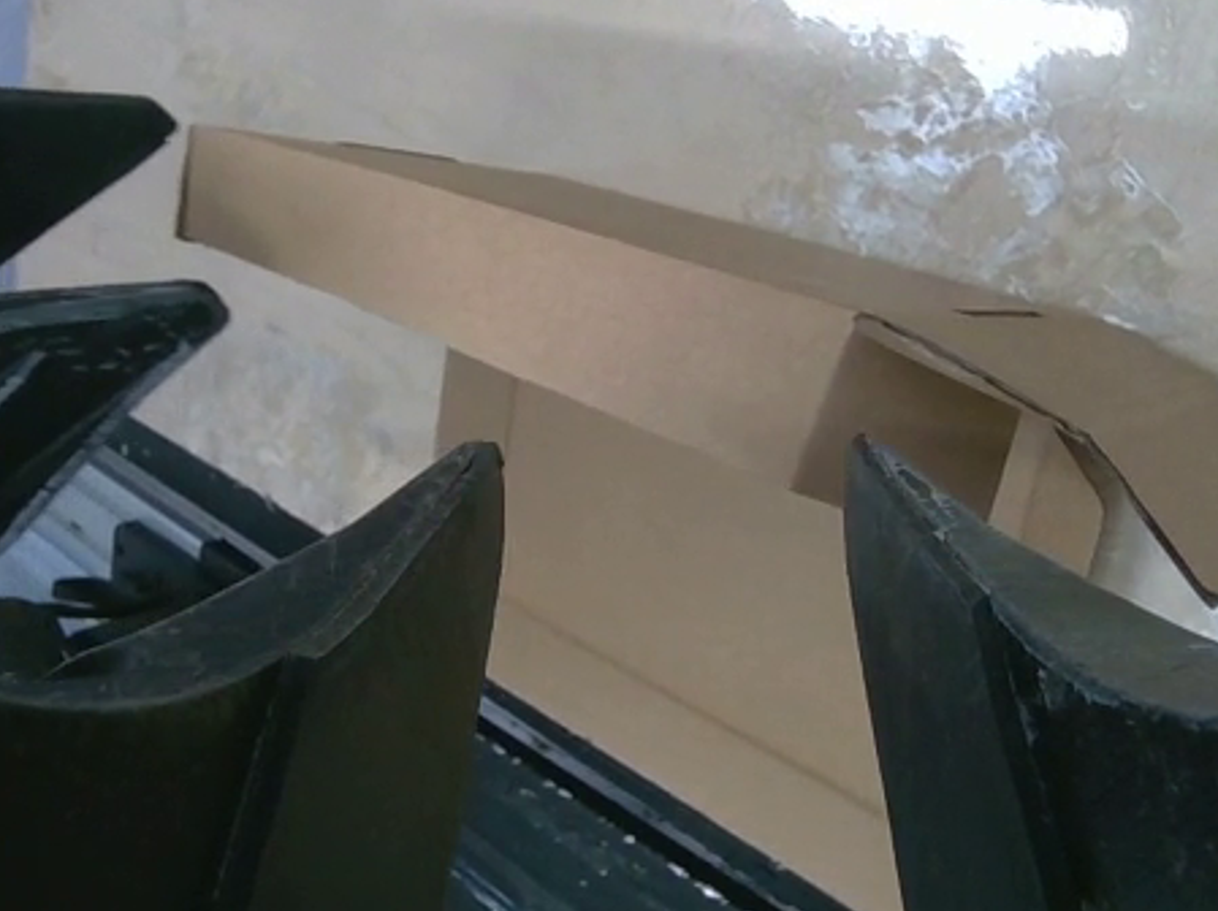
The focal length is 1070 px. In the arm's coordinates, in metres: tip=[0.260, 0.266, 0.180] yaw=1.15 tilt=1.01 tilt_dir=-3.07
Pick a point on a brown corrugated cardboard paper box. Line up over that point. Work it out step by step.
Brown corrugated cardboard paper box: pixel (671, 370)
Spot straight below the gripper: (773, 438)
Gap right in the picture ~ -0.021 m
Gap up in the picture ~ 0.009 m
Picture right, in the arm's axes = (cos(yaw), sin(yaw)) = (cos(1.15), sin(1.15)) = (0.408, 0.913)
Picture up, in the arm's axes = (-sin(yaw), cos(yaw)) = (-0.913, 0.408)
Move = gap right * picture right + gap up * picture up = -0.021 * (0.408, 0.913) + 0.009 * (-0.913, 0.408) = (-0.017, -0.016) m
Target = tip + move = (0.260, 0.266) + (-0.017, -0.016) = (0.243, 0.250) m
Distance to move = sqrt((-0.017)**2 + (-0.016)**2) = 0.023 m
Lined up already (within 0.02 m)? 0.023 >= 0.02, so no
